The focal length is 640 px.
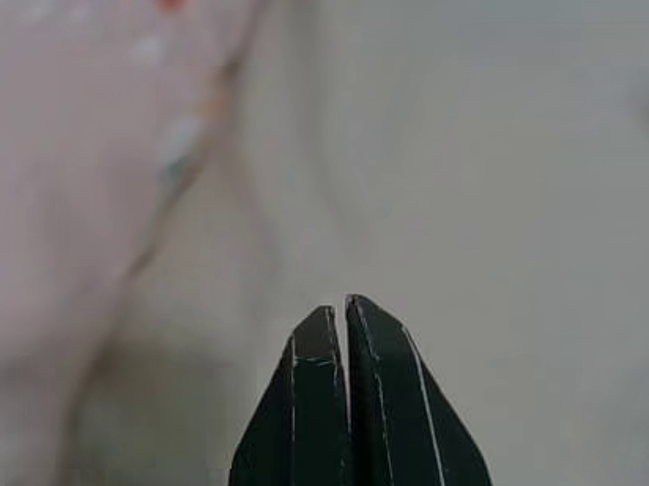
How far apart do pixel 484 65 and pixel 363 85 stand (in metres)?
0.069

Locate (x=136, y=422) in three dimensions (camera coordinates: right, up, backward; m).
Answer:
(-0.084, -0.081, -0.278)

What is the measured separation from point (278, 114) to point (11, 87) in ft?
0.527

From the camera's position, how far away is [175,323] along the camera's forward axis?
297 mm

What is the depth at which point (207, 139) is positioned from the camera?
35.1 centimetres

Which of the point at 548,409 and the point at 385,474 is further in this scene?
the point at 548,409

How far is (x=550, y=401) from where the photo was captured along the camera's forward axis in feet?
0.877

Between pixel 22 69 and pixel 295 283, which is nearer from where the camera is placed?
pixel 22 69

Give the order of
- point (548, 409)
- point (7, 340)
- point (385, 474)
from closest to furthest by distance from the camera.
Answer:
point (385, 474) < point (7, 340) < point (548, 409)

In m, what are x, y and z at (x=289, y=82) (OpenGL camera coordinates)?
(-0.021, 0.093, -0.370)

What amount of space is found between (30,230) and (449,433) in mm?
194

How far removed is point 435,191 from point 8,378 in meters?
0.213

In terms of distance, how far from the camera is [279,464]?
0.251 ft

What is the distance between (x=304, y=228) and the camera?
1.045ft

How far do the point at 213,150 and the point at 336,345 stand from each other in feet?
0.885

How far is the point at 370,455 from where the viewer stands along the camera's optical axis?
7.6cm

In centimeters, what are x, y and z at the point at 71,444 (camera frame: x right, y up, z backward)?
(-11.4, -9.1, -27.6)

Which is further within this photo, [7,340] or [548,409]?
[548,409]

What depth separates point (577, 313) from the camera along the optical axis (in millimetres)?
286

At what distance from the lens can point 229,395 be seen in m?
0.279

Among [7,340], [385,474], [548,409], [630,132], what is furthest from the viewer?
[630,132]

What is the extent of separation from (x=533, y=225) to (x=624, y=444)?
0.339 feet

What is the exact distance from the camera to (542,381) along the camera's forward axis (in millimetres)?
272
